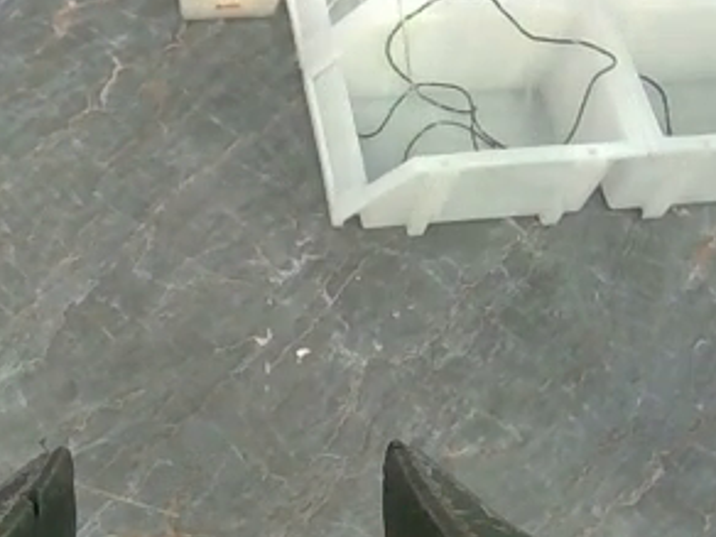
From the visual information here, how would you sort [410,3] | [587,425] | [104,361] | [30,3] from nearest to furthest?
1. [104,361]
2. [587,425]
3. [410,3]
4. [30,3]

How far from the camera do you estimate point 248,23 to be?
0.688 metres

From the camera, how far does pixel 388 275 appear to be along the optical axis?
1.983 ft

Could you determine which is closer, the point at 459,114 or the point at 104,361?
the point at 104,361

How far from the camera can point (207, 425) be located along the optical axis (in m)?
0.533

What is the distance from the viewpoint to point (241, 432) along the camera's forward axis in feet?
1.755

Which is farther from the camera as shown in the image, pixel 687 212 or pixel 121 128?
pixel 687 212

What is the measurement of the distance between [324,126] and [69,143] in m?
0.164

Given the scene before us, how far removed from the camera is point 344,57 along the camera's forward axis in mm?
640

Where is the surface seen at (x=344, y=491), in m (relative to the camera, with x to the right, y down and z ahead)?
(-0.008, 0.124, 0.529)

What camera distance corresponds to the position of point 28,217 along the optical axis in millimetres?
579

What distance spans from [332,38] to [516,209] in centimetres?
16.0

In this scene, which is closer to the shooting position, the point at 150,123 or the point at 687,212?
the point at 150,123

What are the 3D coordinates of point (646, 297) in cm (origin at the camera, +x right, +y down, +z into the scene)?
(18.0, 2.0, 63.1)

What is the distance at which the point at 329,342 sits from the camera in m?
0.574

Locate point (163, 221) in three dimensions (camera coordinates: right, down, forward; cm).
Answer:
(-12.2, -2.9, 59.5)

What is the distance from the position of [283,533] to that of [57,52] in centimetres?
36.0

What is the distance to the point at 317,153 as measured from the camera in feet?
2.106

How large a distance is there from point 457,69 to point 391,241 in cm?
13.6

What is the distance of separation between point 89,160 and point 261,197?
0.112m

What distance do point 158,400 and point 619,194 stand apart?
1.074ft

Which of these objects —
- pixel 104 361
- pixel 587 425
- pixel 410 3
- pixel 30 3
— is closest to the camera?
pixel 104 361

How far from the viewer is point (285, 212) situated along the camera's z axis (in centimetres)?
61.4
